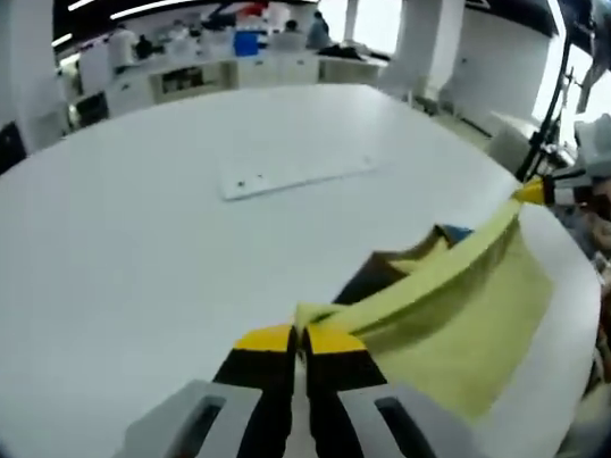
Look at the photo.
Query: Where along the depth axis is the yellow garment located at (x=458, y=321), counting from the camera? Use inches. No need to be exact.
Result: Around 8 inches.
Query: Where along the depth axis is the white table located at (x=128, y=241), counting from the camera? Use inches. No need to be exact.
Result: Around 9 inches.
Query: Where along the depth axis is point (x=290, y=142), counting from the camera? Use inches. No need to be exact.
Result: Around 17 inches.
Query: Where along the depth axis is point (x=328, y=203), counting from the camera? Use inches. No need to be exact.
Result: Around 12 inches.
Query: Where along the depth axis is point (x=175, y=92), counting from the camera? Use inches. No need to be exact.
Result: Around 128 inches.
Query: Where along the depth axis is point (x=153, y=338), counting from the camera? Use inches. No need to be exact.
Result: Around 7 inches.
